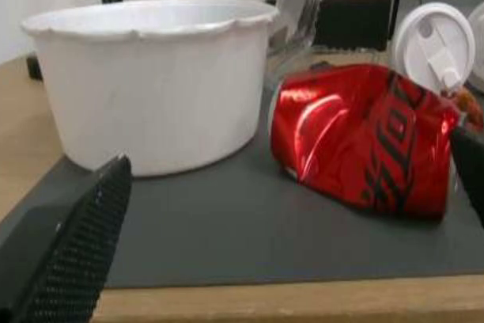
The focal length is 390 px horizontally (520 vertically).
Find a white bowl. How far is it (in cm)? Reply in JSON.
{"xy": [153, 81], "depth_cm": 27.1}
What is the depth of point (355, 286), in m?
0.204
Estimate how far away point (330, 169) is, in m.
0.270
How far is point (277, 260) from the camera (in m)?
0.222
